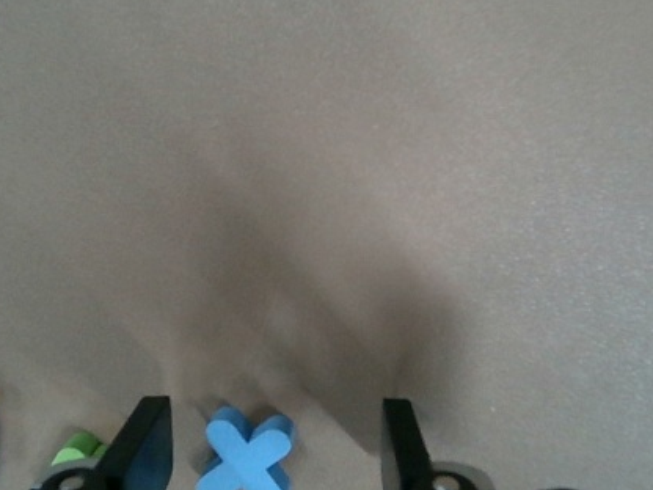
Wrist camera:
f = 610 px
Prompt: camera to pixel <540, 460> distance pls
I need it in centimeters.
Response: About 15.8 cm

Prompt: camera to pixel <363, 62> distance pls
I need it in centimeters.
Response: About 13.9 cm

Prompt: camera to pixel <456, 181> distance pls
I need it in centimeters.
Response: About 14.4 cm

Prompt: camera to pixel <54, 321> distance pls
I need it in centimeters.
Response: About 16.0 cm

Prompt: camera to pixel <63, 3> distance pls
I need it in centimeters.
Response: About 14.1 cm

